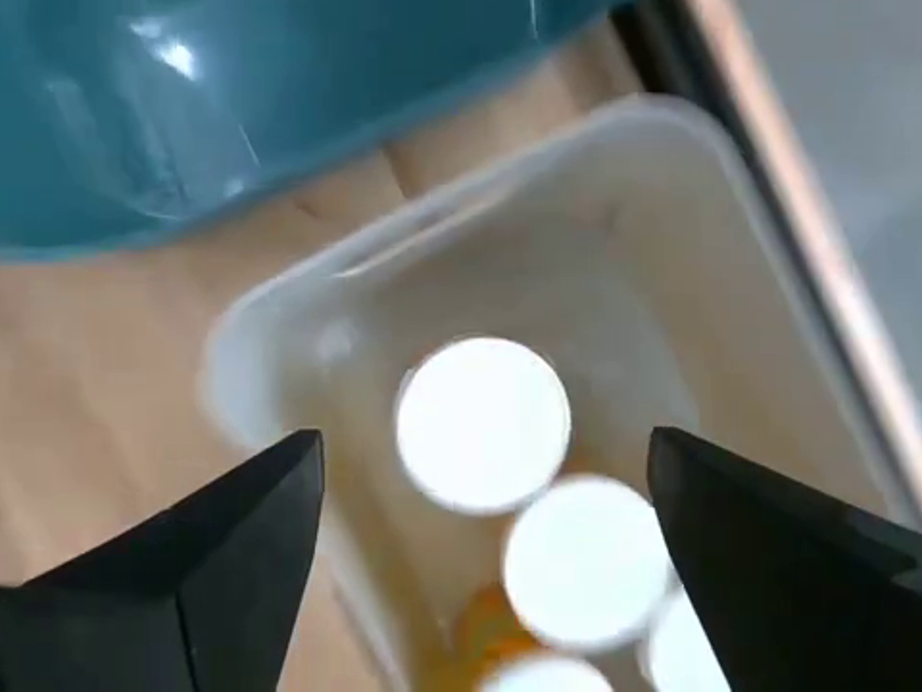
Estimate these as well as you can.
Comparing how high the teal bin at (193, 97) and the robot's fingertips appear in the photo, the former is higher.
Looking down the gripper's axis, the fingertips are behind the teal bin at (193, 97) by 0.135 m.
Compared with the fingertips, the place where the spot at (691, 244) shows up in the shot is higher.
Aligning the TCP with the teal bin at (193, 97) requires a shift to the left.
